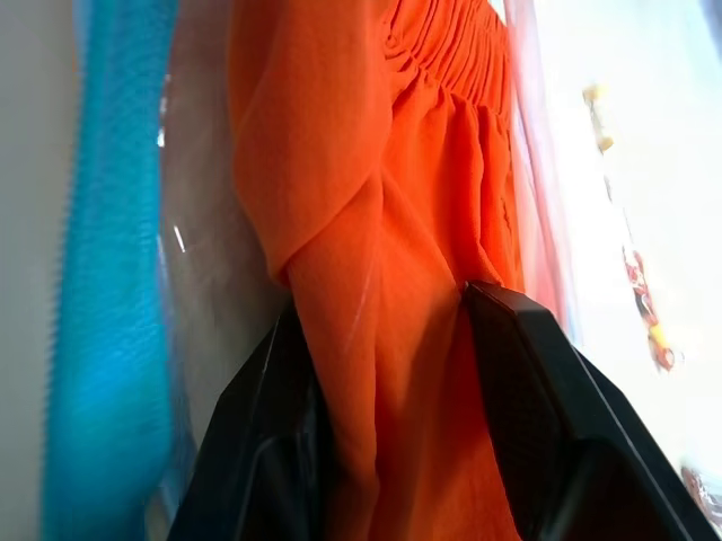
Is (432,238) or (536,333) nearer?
(536,333)

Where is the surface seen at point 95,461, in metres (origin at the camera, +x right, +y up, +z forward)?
(-0.037, -0.028, 0.063)

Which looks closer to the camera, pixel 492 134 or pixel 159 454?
pixel 159 454

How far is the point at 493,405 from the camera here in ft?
0.25

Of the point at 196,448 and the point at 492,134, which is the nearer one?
the point at 196,448

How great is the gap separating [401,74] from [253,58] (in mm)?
52

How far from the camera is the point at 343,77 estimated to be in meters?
0.06

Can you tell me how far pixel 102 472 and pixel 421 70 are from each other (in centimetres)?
10.5

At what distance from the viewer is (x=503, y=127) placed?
4.94 inches

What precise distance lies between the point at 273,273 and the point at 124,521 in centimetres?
4.2

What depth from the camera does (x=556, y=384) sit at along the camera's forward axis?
0.06 m

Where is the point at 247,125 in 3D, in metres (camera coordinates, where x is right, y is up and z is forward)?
(-0.015, 0.020, 0.063)

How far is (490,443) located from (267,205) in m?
0.06

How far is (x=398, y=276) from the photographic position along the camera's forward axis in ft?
0.27

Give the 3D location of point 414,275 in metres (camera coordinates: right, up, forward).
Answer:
(0.012, -0.002, 0.086)

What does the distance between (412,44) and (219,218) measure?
6.7 centimetres

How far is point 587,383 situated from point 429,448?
0.03m

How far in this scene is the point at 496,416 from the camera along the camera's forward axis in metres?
0.07

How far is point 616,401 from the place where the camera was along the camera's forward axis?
61mm

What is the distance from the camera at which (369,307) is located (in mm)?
66

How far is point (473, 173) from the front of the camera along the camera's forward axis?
112 mm
